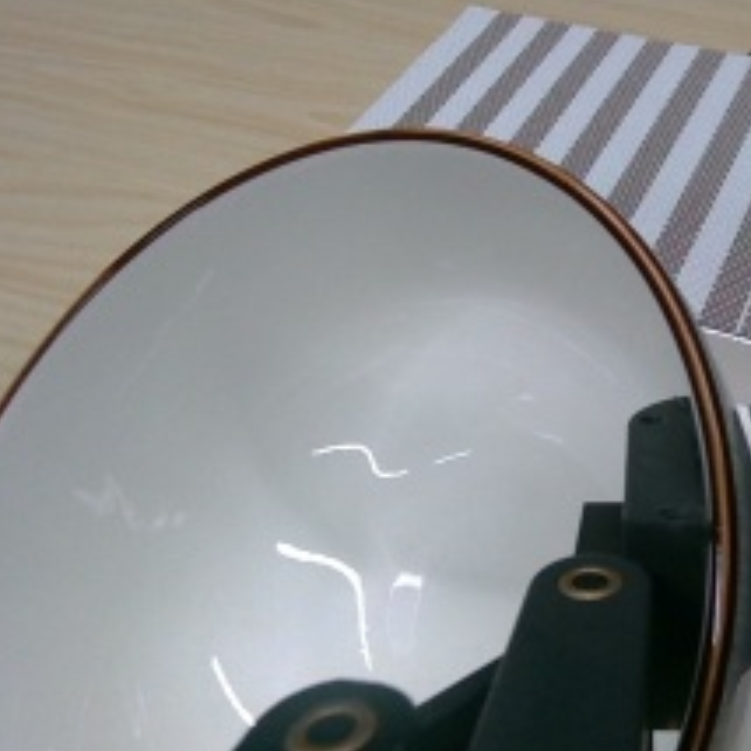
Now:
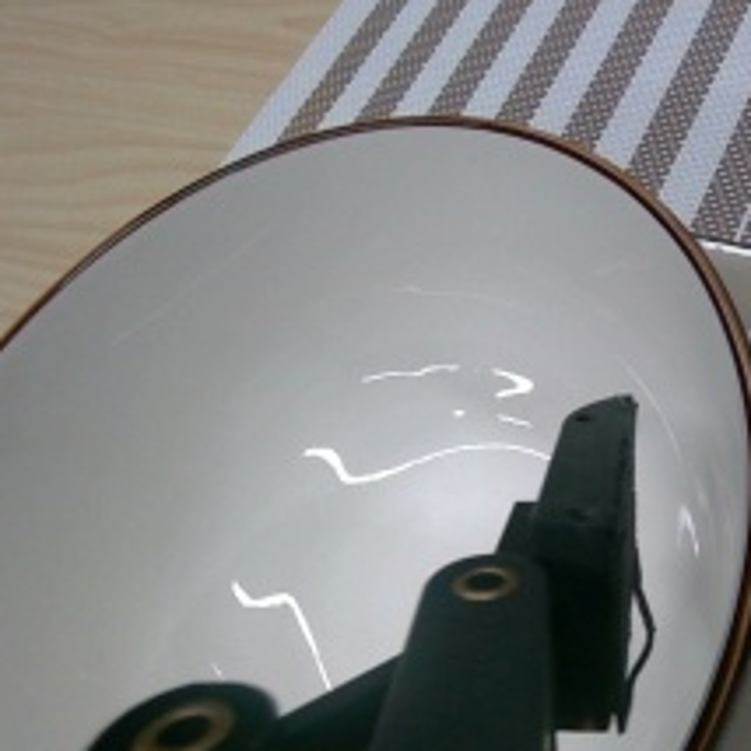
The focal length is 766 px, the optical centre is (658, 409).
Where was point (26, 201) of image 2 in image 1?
[27, 239]
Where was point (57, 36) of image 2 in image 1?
[61, 92]
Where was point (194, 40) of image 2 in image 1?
[214, 116]
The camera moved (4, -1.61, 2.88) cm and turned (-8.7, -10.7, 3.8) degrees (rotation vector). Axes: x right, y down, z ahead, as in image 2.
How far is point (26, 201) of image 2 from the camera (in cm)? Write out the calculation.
In image 1: (27, 239)
Lens distortion: too large to triangulate
Depth ≈ 24.2 cm
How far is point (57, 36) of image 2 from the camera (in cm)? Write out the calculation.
In image 1: (61, 92)
Lens distortion: small
Without the rotation = (61, 92) rotated by (8.7, 10.7, -3.8) degrees = (212, 30)
Shift in x = 212 - 57 = 155 px
Pixels from centre = 212 - 658 = -446 px
Depth = (focal length × move right - pixels from centre × move ahead) / shift = (766 × 4 - (-446) × 2.88) / 155 = (3064 - (-1284.48)) / 155 = 4348.48 / 155 = 28.1 cm
